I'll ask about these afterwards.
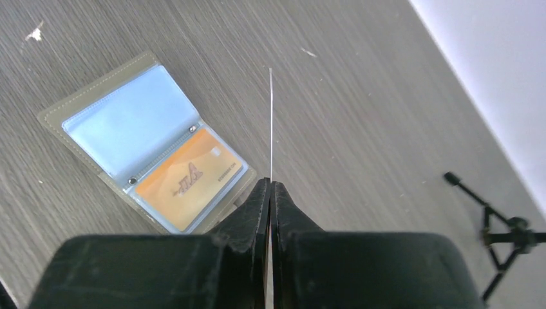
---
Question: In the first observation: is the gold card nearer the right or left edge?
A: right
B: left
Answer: B: left

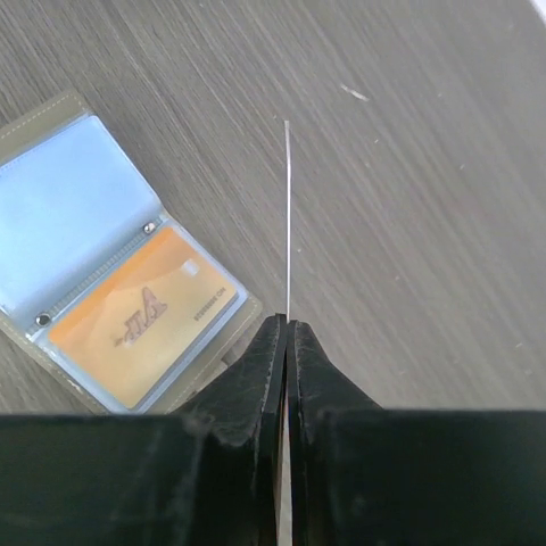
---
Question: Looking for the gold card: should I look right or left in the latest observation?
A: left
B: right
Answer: A: left

